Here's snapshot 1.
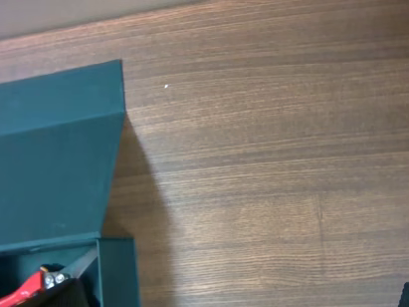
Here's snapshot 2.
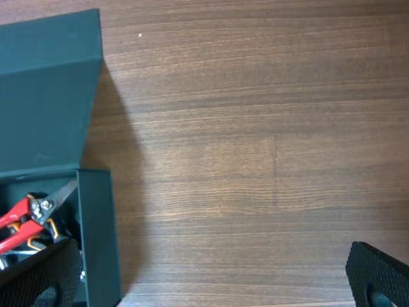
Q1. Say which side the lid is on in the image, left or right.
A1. left

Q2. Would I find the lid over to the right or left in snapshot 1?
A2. left

